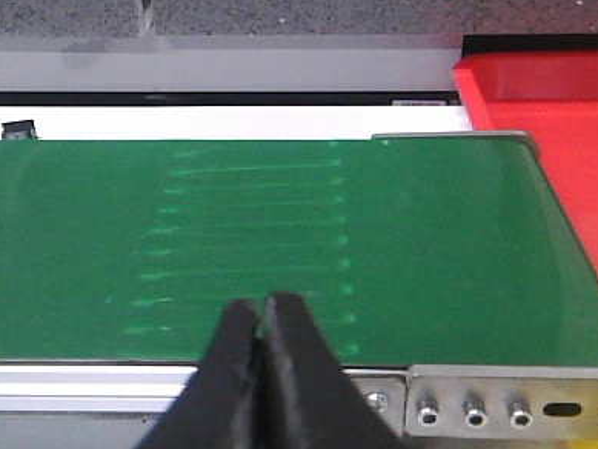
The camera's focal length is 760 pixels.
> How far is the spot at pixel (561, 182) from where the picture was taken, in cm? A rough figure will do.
I'd say 47 centimetres.
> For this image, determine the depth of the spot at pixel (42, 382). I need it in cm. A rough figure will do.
Looks like 25 centimetres.
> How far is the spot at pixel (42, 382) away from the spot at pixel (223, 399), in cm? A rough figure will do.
Around 19 centimetres, point to point.
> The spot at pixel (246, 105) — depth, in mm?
It's roughly 563 millimetres from the lens.
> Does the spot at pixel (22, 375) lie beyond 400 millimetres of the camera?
no
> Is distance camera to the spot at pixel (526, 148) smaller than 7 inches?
no
